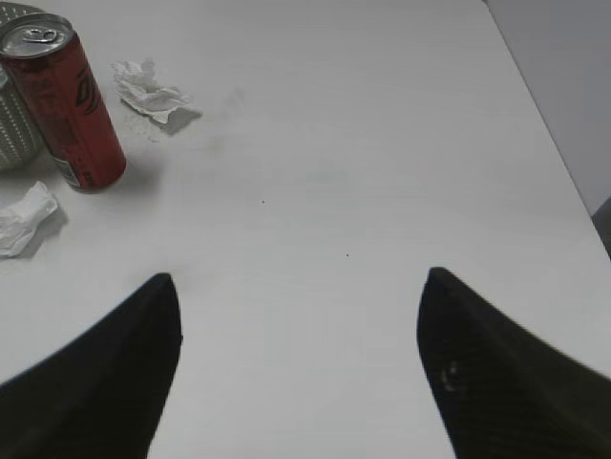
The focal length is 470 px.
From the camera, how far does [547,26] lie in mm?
509

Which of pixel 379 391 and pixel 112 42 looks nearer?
pixel 379 391

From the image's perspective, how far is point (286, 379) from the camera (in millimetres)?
336

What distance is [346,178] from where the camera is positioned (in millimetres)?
454

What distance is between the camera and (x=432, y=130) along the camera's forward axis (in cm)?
49.8

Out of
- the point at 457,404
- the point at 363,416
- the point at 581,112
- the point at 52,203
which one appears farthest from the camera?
the point at 581,112

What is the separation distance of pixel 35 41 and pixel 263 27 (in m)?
0.327

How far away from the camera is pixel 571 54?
46.8 centimetres

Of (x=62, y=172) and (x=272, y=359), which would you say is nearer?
(x=272, y=359)

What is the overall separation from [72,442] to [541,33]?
1.920 feet

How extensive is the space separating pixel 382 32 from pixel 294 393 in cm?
46.4

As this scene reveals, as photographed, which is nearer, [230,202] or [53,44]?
[53,44]

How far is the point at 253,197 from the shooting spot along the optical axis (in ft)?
1.430

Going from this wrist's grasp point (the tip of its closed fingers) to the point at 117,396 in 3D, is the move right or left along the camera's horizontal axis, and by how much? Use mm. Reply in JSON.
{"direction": "left", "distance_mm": 32}

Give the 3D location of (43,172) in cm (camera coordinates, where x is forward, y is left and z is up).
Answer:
(44.4, 24.8, 3.7)

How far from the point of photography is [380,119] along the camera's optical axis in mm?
507

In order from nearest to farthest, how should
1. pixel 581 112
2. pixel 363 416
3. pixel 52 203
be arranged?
pixel 363 416, pixel 52 203, pixel 581 112

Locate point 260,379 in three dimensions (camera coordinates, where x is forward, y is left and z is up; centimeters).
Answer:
(33.6, 3.4, -11.9)

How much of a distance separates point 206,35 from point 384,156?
0.285 metres

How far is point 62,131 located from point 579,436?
1.307 feet

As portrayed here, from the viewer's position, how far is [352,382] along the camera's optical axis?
33.6 cm

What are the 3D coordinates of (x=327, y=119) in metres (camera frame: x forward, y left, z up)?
(0.504, -0.022, 0.100)

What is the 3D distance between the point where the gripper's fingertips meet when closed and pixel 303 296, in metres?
0.258

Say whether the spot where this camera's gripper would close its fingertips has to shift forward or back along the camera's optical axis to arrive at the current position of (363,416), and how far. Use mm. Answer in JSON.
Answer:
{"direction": "forward", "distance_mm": 201}

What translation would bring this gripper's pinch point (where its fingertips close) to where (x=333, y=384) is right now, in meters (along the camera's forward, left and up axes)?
(0.213, -0.020, -0.097)

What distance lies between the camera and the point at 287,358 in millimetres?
345

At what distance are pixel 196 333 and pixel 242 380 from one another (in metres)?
0.051
